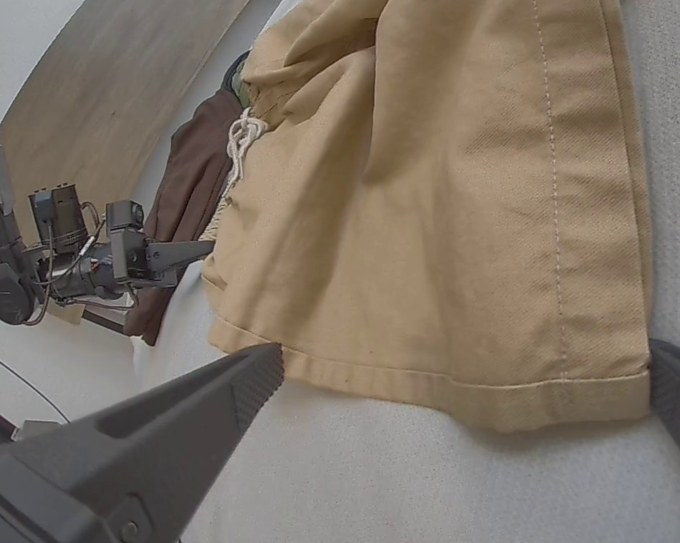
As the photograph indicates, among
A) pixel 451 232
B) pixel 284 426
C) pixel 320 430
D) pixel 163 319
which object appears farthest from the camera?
pixel 163 319

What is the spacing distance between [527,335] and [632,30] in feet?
0.36

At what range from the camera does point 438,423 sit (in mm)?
119

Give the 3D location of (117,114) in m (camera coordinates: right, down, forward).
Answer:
(-0.607, -0.362, 0.891)

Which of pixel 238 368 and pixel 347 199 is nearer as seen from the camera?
pixel 238 368

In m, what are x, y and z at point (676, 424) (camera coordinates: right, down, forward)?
(0.066, 0.039, 0.058)

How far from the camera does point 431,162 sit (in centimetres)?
14.8

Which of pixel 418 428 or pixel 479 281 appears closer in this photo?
pixel 479 281

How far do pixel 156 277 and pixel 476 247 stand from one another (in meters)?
0.39

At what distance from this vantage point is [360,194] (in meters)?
0.19

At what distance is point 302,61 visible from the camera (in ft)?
0.98

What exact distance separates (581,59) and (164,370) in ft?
1.63

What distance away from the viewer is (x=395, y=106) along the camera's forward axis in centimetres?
15.2

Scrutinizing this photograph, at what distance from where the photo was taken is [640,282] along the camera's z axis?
6.9cm

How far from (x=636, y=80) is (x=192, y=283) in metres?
0.46

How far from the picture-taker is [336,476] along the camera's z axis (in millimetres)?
154

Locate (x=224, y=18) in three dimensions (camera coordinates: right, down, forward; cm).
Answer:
(-39.6, -71.7, 96.7)

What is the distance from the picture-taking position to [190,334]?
1.280 ft

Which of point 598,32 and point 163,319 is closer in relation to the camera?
point 598,32

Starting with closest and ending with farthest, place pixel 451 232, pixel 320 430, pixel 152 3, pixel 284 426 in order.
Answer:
pixel 451 232
pixel 320 430
pixel 284 426
pixel 152 3

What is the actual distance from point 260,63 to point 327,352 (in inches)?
13.44

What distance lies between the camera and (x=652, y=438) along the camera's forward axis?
65 mm

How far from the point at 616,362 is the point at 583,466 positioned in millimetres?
29
